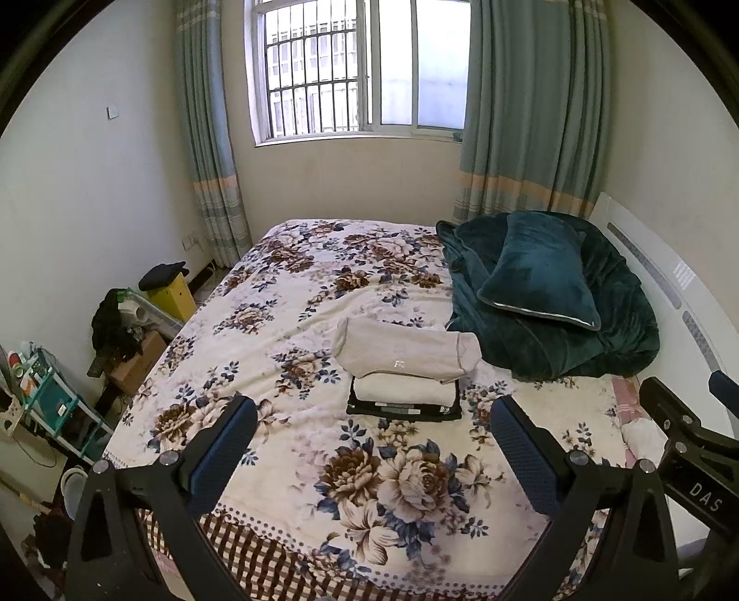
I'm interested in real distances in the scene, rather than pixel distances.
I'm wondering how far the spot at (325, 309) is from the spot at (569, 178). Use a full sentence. The straight-line distance between the spot at (569, 178) and the spot at (325, 309) is 155.0cm.
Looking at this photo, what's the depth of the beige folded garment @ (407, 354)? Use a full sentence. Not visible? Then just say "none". The beige folded garment @ (407, 354) is at a depth of 67.4cm.
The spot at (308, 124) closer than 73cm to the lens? No.
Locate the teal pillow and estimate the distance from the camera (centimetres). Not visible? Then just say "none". (538, 273), 78.2cm
